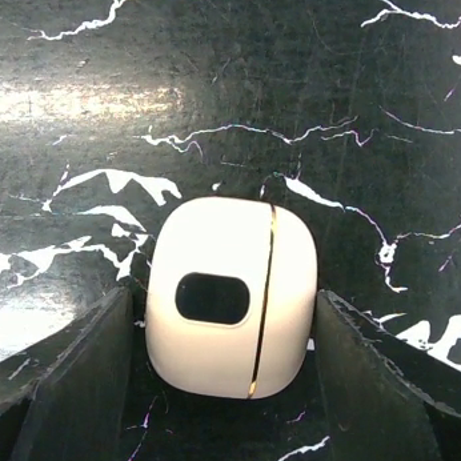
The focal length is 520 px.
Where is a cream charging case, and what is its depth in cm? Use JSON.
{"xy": [231, 291], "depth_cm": 13.1}
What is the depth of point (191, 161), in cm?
15.7
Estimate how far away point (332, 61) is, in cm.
16.2
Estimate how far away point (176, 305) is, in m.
0.131
